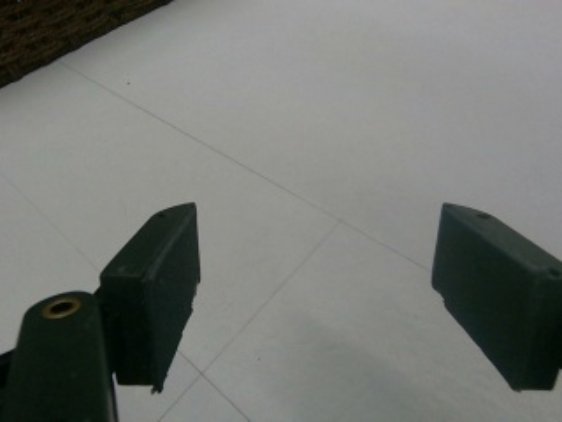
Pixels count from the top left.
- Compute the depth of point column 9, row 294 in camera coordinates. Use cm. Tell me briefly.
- The z-distance from the camera to point column 9, row 294 is 18.0 cm.
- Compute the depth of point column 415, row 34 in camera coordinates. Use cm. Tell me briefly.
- The z-distance from the camera to point column 415, row 34 is 28.8 cm.
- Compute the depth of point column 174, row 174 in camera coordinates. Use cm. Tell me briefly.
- The z-distance from the camera to point column 174, row 174 is 22.0 cm.
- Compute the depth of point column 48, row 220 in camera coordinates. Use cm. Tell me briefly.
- The z-distance from the camera to point column 48, row 220 is 20.7 cm.
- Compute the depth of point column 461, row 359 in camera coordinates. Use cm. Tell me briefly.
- The z-distance from the camera to point column 461, row 359 is 14.1 cm.
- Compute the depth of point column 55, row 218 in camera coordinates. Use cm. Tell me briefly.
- The z-distance from the camera to point column 55, row 218 is 20.8 cm.
